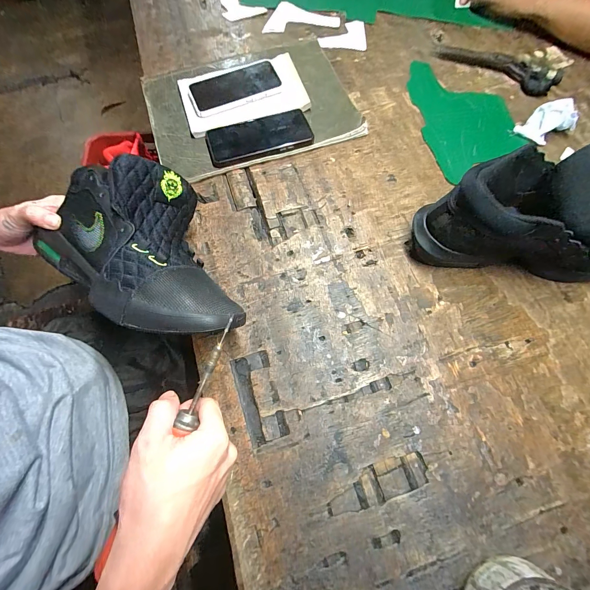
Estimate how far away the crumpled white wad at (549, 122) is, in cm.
46.5
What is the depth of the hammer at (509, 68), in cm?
53.2
